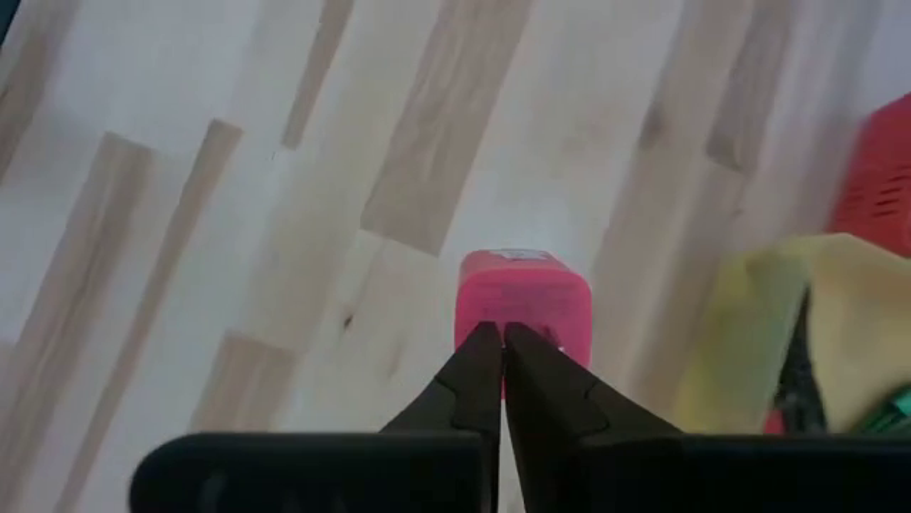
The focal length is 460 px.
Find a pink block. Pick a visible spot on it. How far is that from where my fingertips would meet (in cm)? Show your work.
Where the fingertips would meet: pixel (502, 338), depth ≈ 10.9 cm
Pink block: pixel (520, 287), depth ≈ 11.3 cm
Forward = object depth − fingertip depth = 11.3 − 10.9 = 0.4 cm
Right of the fingertips ≈ 0.5 cm
Down from the fingertips ≈ -1.2 cm
Distance = √(forward² + right² + down²) = √(0.4² + 0.5² + (-1.2)²) = 1.4 cm
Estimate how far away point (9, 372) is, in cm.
22.5
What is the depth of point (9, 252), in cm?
22.3
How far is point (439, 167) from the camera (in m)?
0.255
